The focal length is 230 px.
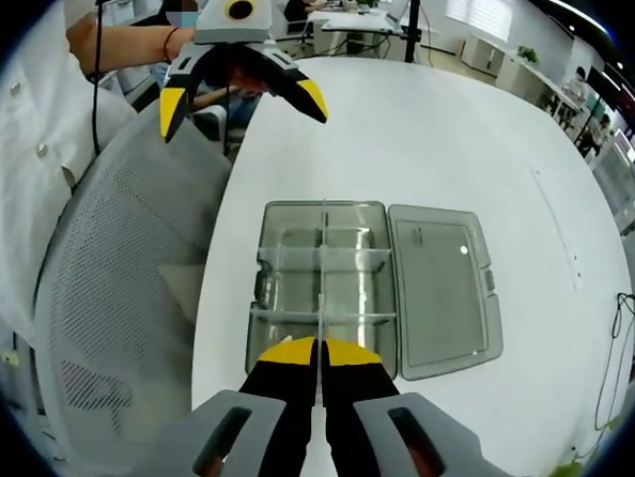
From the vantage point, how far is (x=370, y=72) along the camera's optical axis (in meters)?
0.466

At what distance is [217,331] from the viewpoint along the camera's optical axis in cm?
20.3

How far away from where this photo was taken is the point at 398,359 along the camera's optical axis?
0.146 meters

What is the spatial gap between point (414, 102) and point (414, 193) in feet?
0.886

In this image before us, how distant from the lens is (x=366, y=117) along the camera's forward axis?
354mm

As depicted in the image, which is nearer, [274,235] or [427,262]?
[427,262]

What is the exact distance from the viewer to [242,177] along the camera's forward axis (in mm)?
299

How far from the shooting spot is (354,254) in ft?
0.626

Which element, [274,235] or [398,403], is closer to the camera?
[398,403]

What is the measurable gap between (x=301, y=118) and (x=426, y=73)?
18.41 inches

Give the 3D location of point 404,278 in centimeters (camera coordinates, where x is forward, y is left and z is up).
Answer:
(19.1, -7.8, -3.6)

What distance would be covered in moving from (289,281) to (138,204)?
0.647 ft

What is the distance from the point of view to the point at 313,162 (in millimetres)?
303

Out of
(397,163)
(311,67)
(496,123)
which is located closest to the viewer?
(397,163)

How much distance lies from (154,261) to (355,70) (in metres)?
0.615

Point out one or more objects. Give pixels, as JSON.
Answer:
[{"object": "grey mesh chair", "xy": [117, 298]}, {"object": "thin clear divider", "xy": [321, 311]}]

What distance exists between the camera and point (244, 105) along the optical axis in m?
0.849

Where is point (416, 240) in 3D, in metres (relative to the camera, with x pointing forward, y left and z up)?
(0.208, -0.097, -0.002)
